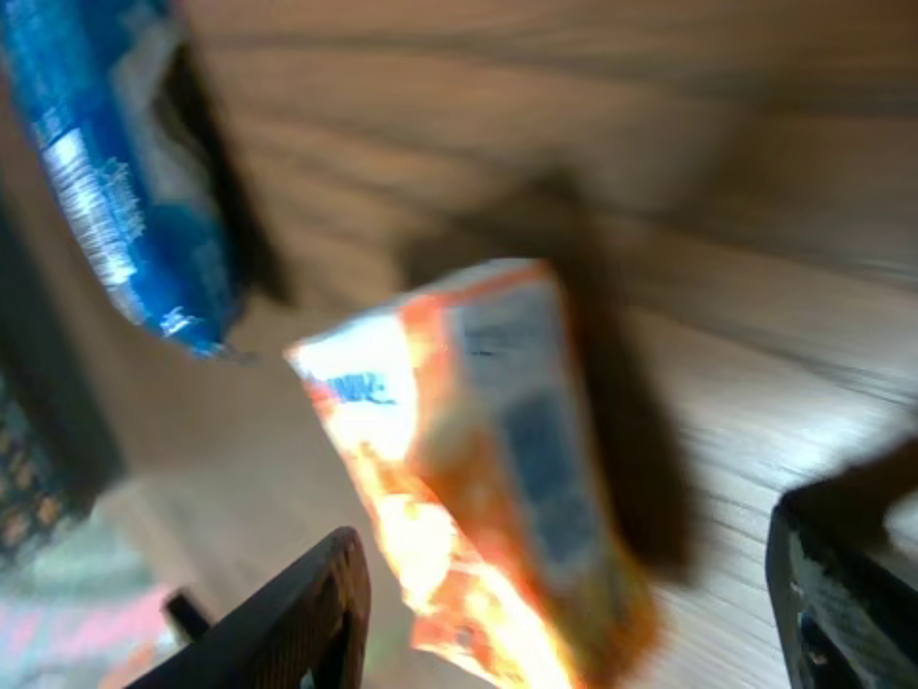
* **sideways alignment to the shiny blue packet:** Left by 0.11m
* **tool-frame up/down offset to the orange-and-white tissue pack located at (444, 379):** Up by 0.03m
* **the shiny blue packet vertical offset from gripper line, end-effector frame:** Up by 0.07m
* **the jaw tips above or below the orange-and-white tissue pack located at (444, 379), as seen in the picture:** Below
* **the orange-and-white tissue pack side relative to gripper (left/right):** Left
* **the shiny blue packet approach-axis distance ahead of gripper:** 0.08m
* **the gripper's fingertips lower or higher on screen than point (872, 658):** Higher
